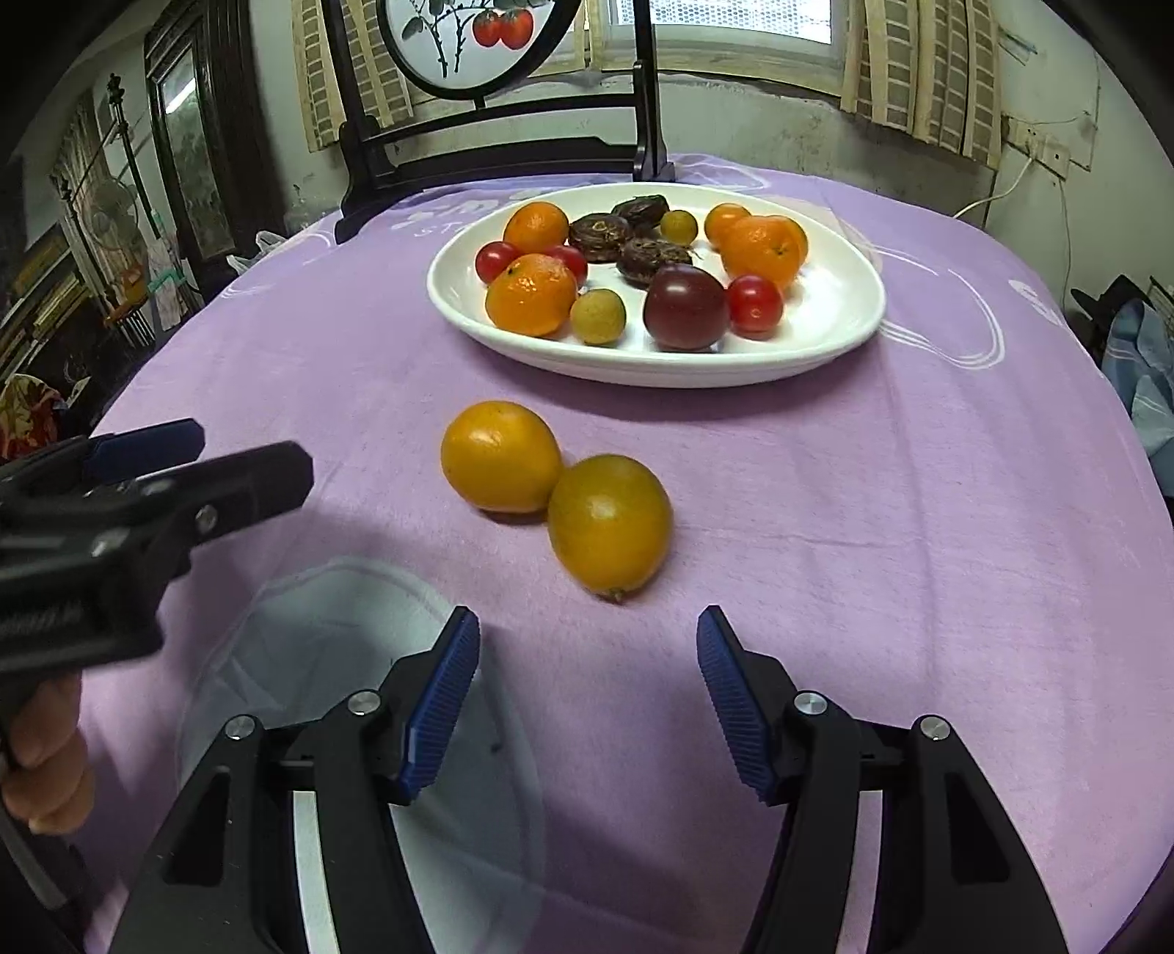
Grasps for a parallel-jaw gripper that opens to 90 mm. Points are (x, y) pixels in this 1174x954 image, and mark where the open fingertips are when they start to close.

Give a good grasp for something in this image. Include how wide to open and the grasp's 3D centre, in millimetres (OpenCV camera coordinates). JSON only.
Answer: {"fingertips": [[521, 550], [703, 535]], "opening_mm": 57, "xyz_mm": [7, 13, 139]}

